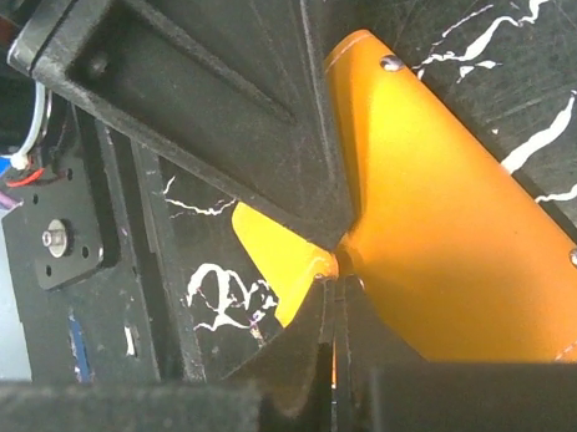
the orange card holder near (x=464, y=239) distance from lens: 5.1 in
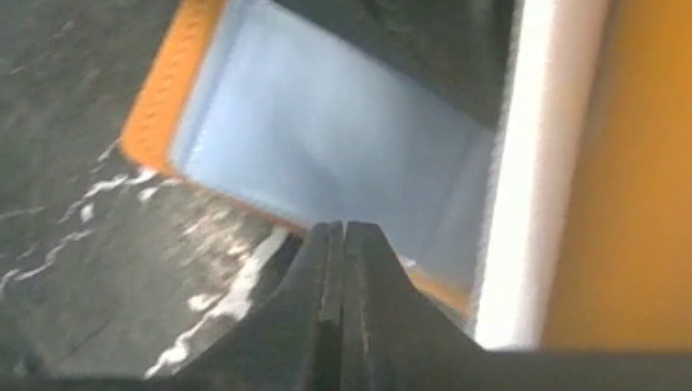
the spot at pixel (x=408, y=290) distance from lens: 4.3 in
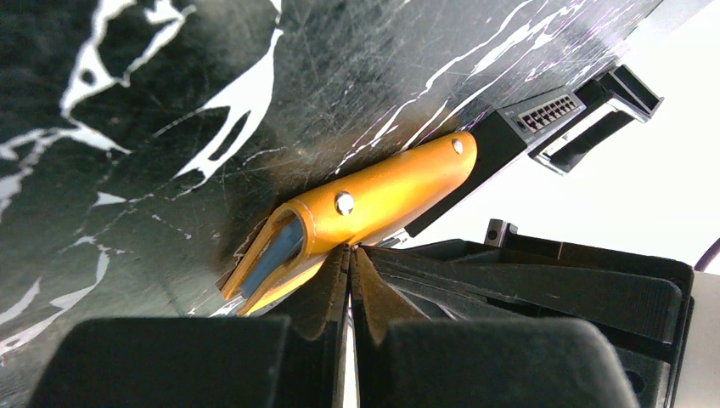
the card holder near (x=382, y=191) distance from lens: 4.8 in
